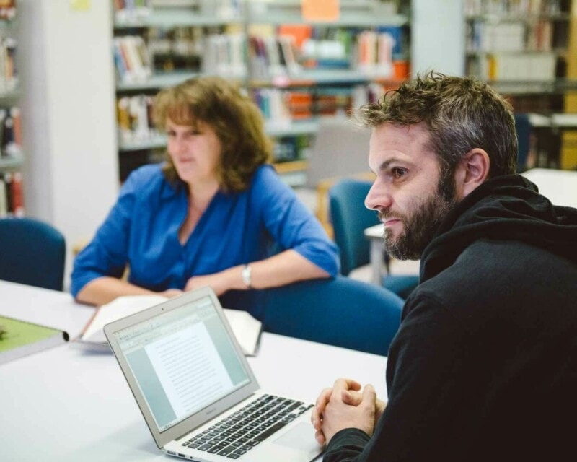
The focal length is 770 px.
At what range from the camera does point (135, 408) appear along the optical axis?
59.9 inches

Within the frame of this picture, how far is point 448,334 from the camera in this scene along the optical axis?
97 centimetres

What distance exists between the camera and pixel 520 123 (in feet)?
18.5

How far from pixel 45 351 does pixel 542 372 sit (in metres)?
1.25

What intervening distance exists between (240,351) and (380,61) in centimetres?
527

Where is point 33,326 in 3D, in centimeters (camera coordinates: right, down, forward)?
(-64, 24, 193)

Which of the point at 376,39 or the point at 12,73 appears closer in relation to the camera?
the point at 12,73

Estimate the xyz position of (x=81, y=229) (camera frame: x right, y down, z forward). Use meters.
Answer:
(-1.21, -0.01, 4.51)

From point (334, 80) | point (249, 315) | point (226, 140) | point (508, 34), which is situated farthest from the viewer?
point (508, 34)

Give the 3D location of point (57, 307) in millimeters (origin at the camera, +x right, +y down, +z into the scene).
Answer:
(-662, 218, 2207)

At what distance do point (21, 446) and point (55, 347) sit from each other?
51 cm

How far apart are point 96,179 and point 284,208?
2.46m

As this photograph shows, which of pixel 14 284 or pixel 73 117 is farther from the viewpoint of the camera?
pixel 73 117

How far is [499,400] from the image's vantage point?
983 mm

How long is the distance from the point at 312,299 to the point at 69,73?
2.80 m

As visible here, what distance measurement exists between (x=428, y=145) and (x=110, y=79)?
364 centimetres

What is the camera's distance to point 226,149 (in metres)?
2.39

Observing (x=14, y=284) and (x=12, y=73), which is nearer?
(x=14, y=284)

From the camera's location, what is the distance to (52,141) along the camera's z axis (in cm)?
430

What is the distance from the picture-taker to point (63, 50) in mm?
4266

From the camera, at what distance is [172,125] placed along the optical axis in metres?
2.36

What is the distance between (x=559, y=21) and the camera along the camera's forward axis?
8.03 metres

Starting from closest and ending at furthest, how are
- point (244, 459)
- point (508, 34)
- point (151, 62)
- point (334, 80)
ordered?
1. point (244, 459)
2. point (151, 62)
3. point (334, 80)
4. point (508, 34)
